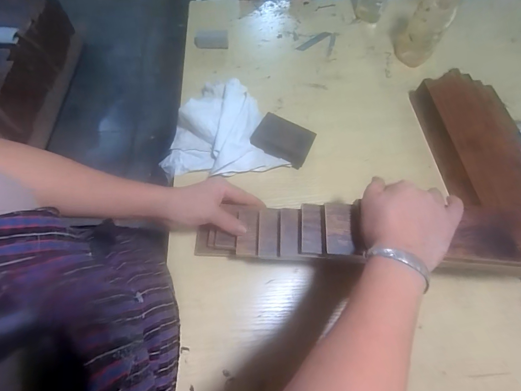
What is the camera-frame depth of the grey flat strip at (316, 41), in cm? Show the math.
Edge pixels: (297, 50), (329, 32)
Physical size across the view ≈ 8.4 cm
Size in the image = √((329 − 297)² + (50 − 32)²) = 37 px
Focal length ≈ 300 px
Distance = focal length × physical size ÷ size in the image = 300 × 8.4 ÷ 37 = 68.1 cm
